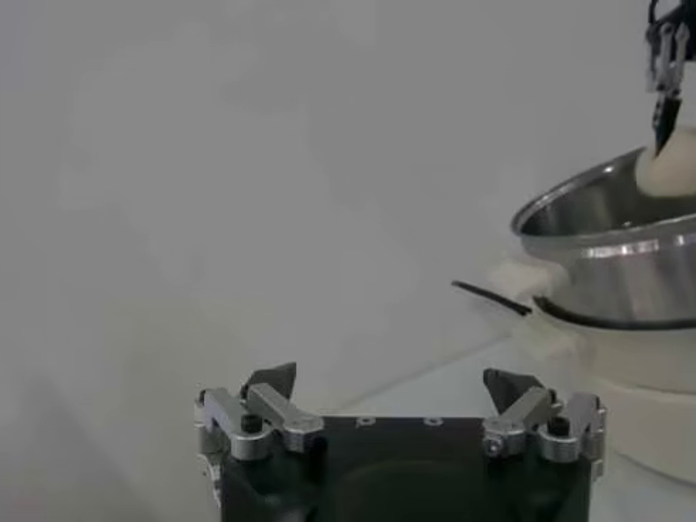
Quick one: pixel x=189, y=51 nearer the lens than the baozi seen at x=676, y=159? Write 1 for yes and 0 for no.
0
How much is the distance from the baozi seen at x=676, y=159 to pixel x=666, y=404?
They're about 21.4 cm apart.
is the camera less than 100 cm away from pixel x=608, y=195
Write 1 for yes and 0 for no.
1
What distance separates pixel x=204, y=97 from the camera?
About 59.4 cm from the camera.
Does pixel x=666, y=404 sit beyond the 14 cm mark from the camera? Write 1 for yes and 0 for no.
1
